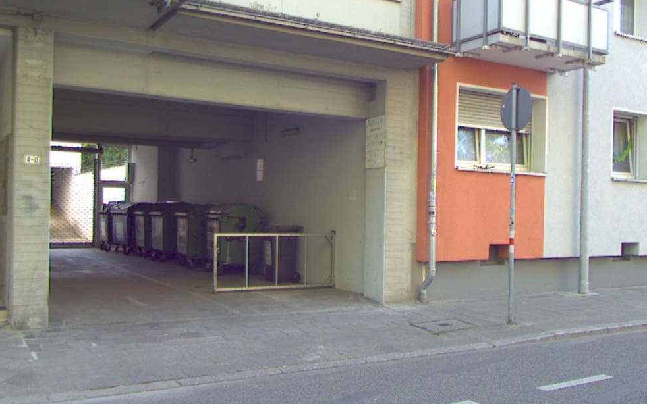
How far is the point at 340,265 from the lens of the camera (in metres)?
11.3

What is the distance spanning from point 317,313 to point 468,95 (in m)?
4.77

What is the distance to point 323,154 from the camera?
39.2 feet

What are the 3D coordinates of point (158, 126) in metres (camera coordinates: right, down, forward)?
(-3.43, -1.52, 13.45)

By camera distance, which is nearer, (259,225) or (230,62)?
(230,62)

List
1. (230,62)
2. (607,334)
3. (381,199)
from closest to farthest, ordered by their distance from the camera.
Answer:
(607,334)
(230,62)
(381,199)

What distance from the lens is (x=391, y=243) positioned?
10183mm

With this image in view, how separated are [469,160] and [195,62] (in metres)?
4.92

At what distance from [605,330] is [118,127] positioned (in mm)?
9654

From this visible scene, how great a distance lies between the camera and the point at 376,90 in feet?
33.6

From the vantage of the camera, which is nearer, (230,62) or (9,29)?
(9,29)

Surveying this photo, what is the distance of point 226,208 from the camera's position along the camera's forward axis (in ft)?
43.1

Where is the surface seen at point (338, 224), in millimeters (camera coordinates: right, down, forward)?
(257, 384, 11408)

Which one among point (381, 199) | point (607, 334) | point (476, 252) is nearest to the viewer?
point (607, 334)

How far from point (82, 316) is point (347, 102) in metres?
5.08

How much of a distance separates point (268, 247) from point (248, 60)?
406 centimetres

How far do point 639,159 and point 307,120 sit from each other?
692 cm

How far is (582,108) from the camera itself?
1201cm

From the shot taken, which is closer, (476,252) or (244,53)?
(244,53)

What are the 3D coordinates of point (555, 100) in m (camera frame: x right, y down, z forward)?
(4.21, -1.77, 11.87)

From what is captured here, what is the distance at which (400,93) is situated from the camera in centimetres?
1023

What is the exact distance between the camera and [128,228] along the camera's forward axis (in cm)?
1794

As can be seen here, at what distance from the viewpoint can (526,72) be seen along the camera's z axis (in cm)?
1148
